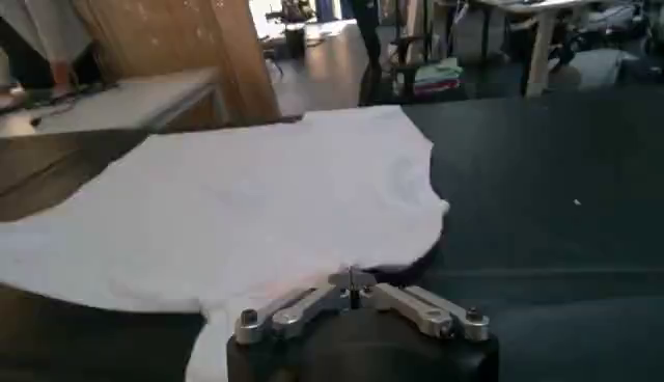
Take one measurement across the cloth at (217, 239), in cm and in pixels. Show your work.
Actual span ≈ 51.6 cm
Edge pixels: (101, 308), (413, 125)
Span in pixels = √((413 − 101)² + (308 − 125)²) = 362 px
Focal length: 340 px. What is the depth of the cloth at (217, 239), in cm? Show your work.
Depth = focal length × actual span / span in pixels = 340 × 51.6 / 362 = 48.5 cm
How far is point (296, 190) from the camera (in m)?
0.49
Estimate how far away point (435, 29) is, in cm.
232.1
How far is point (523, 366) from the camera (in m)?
0.24
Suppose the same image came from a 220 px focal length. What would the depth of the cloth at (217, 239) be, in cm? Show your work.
Depth = focal length × actual span / span in pixels = 220 × 51.6 / 362 = 31.4 cm
